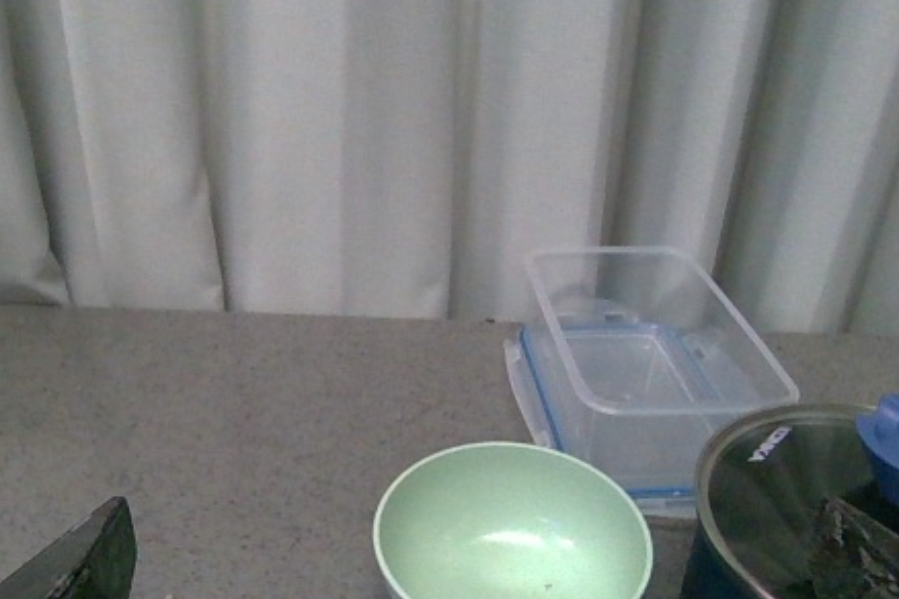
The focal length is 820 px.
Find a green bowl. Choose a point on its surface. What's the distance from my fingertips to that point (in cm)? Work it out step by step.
Where the fingertips would meet: pixel (453, 518), depth ≈ 10.0 cm
Green bowl: pixel (514, 550), depth ≈ 44.3 cm
Forward = object depth - fingertip depth = 44.3 - 10.0 = 34.3 cm
Right of the fingertips ≈ 6.0 cm
Down from the fingertips ≈ 9.5 cm
Distance = sqrt(forward^2 + right^2 + down^2) = sqrt(34.3^2 + 6.0^2 + 9.5^2) = 36.1 cm
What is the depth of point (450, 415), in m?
0.567
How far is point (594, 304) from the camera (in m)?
0.667
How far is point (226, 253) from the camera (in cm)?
67.6
